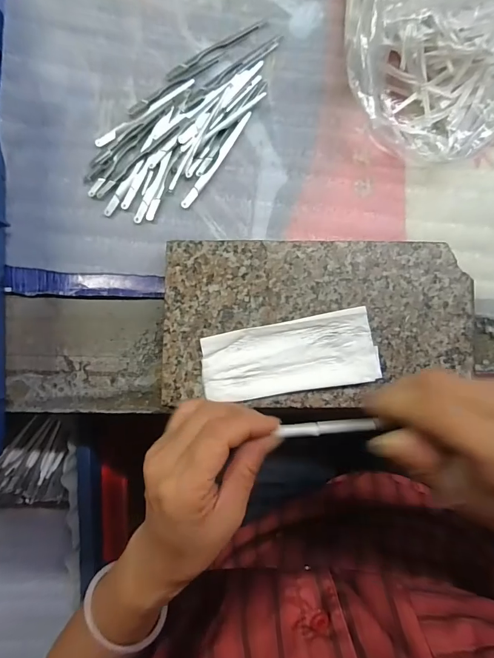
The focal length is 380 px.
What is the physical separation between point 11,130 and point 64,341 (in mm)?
193

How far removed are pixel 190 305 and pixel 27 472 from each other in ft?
1.057

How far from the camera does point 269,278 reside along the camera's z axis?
0.985 feet

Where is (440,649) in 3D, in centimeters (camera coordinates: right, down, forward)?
(12.0, 19.8, 22.9)

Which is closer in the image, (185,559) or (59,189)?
(185,559)

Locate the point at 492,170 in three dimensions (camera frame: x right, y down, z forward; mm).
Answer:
(215, -139, 330)

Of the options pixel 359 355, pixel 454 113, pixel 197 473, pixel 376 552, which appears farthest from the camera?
pixel 376 552

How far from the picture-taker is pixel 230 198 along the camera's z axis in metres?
0.336

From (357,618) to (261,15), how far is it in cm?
48.8

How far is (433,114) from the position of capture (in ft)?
1.062

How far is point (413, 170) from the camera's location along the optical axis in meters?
0.332

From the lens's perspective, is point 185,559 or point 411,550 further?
point 411,550

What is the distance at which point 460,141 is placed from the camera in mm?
315

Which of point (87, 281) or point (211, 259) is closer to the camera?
point (211, 259)

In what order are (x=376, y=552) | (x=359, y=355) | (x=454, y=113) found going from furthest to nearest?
(x=376, y=552), (x=454, y=113), (x=359, y=355)

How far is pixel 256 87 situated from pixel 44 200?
0.707ft

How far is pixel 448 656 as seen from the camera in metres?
0.225

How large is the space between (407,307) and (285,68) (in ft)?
0.794

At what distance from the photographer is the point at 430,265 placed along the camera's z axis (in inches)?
11.72

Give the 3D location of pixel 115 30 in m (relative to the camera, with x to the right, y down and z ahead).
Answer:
(-0.119, -0.269, 0.342)

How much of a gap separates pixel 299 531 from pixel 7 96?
486 millimetres

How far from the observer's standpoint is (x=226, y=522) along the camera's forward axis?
0.744ft

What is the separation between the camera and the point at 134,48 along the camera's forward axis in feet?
1.128
